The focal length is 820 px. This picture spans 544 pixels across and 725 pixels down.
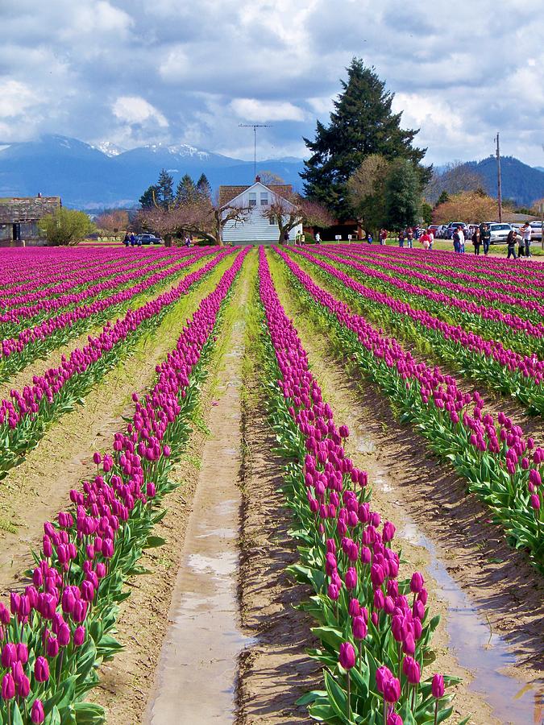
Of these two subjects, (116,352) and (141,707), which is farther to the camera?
(116,352)

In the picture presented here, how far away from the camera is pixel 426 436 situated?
8.12 metres

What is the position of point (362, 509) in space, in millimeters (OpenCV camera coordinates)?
(561, 913, 5062)

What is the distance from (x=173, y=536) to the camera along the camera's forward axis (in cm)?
658

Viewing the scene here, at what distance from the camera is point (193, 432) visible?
32.2 feet

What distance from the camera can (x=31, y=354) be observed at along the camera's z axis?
1337 cm

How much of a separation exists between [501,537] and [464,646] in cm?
159

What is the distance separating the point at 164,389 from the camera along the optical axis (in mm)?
9266

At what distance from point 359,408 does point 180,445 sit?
11.7 feet

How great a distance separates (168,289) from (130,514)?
2158cm

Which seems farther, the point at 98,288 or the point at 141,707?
the point at 98,288

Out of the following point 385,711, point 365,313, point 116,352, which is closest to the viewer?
point 385,711

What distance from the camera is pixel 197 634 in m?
5.08

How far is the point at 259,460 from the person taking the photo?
28.1ft

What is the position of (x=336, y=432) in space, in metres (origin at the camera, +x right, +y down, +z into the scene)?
(0.60, 0.65, 7.55)

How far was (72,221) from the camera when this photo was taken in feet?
259

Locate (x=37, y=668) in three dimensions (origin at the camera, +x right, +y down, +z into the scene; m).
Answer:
(-0.99, 1.29, 3.43)

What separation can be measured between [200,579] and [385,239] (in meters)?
71.5

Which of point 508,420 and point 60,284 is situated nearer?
point 508,420

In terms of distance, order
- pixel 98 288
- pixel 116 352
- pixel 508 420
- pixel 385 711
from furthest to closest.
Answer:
pixel 98 288
pixel 116 352
pixel 508 420
pixel 385 711

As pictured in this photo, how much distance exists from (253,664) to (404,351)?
10557mm

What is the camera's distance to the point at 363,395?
38.4 ft

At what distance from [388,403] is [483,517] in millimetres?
4217
